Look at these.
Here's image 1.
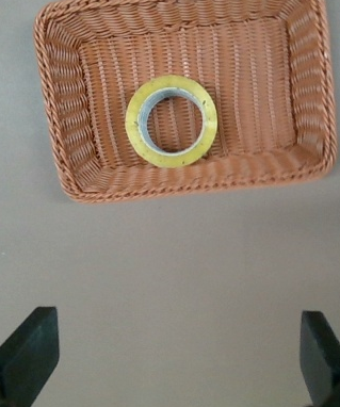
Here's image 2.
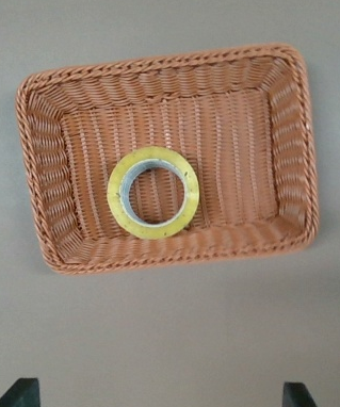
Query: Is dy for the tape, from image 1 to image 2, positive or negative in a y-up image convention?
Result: negative
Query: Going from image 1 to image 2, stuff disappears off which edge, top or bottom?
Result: bottom
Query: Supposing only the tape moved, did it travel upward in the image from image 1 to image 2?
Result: no
